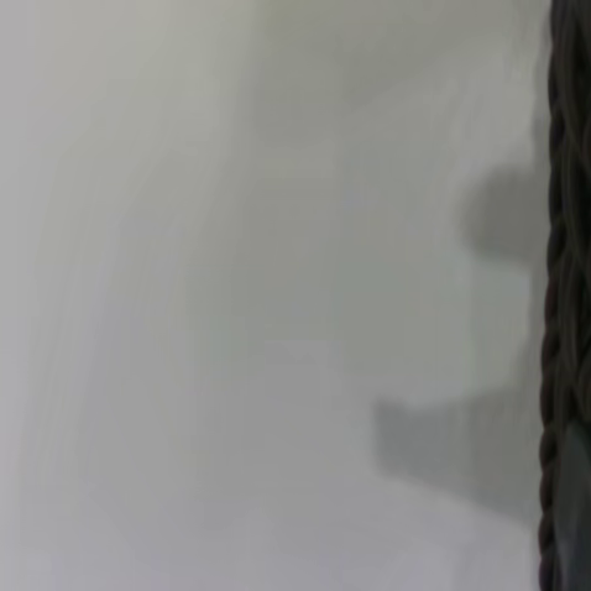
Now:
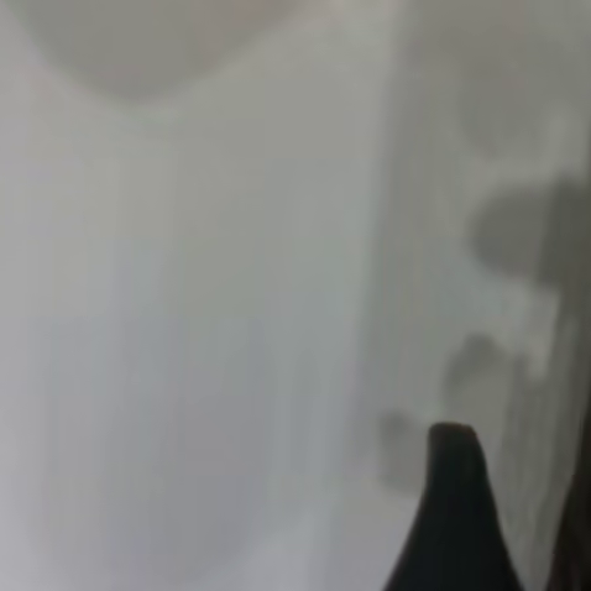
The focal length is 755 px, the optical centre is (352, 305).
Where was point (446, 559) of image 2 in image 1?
on the gripper
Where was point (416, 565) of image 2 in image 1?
on the gripper
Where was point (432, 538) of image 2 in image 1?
on the gripper
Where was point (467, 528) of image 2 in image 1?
on the gripper
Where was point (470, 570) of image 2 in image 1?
on the gripper
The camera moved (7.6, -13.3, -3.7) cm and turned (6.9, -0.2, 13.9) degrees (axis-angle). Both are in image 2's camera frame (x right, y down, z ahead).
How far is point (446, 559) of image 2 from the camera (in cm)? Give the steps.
Match in image 1: it moves with the camera, so can't triangulate
Estimated depth ≈ 8.7 cm
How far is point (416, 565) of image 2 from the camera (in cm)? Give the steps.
Match in image 1: it moves with the camera, so can't triangulate
Estimated depth ≈ 8.6 cm
